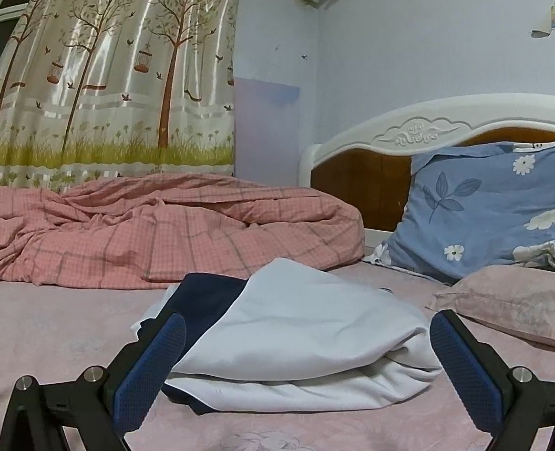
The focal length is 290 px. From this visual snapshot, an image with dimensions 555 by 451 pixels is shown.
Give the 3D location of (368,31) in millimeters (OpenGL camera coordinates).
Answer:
(417, 948, -1150)

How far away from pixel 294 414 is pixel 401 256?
0.575 metres

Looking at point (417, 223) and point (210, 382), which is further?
point (417, 223)

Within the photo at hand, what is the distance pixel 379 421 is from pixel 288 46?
1.765 meters

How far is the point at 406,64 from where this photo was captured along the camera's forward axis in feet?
3.178

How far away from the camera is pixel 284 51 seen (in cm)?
147.5

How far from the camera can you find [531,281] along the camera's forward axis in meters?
0.301

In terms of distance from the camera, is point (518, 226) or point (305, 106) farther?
point (305, 106)

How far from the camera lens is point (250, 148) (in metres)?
1.437

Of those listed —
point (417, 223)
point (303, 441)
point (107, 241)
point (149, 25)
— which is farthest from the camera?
point (149, 25)

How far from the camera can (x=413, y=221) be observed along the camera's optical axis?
0.735m

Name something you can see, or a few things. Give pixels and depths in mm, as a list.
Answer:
- white headboard (453, 129): 772 mm
- blue flowered pillow (510, 215): 522 mm

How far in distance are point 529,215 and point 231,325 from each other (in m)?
0.640

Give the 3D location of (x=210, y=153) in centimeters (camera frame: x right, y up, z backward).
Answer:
(-29.9, 31.4, -124.7)

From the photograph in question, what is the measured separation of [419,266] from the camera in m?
0.641

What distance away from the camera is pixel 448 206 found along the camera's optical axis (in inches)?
26.48

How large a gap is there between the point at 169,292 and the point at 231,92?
1.227 metres

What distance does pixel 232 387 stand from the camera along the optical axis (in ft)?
0.762
